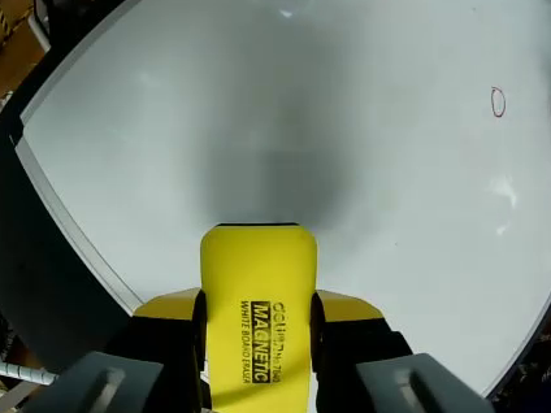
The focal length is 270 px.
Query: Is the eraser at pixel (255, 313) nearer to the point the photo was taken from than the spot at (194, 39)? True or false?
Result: True
